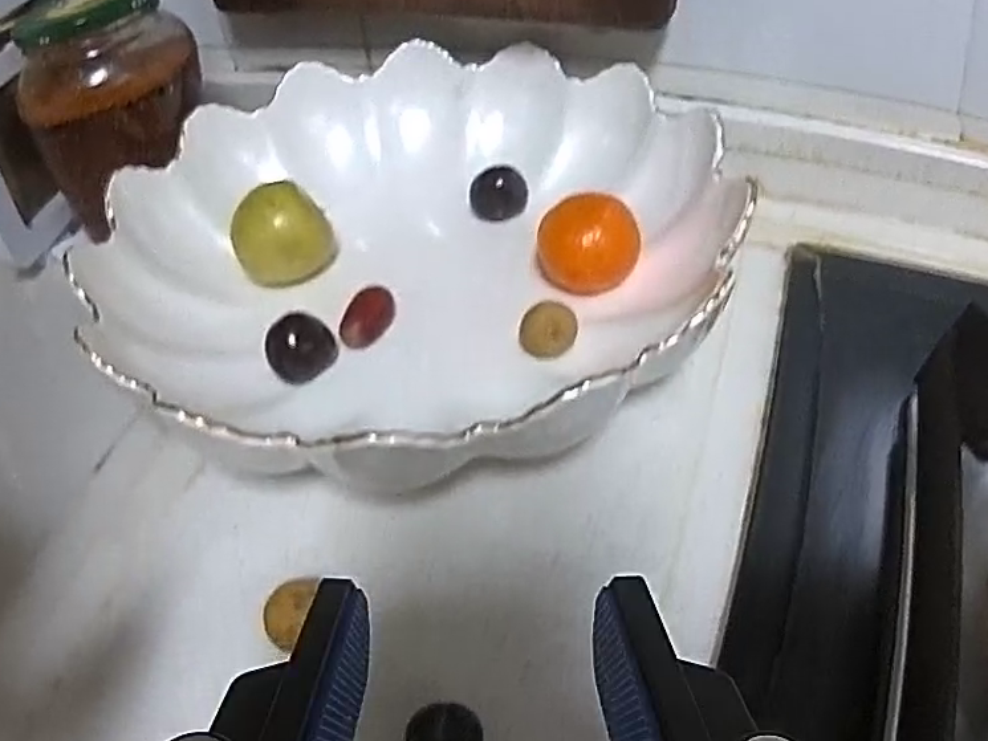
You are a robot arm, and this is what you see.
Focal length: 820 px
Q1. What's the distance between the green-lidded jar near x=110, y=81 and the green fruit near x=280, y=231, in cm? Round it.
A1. Straight line: 12cm.

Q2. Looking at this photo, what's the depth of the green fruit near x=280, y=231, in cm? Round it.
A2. It's about 36cm away.

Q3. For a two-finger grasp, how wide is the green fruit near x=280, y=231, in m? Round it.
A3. That'd be about 0.05m.

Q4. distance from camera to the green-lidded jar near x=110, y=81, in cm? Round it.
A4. I'd say 36cm.

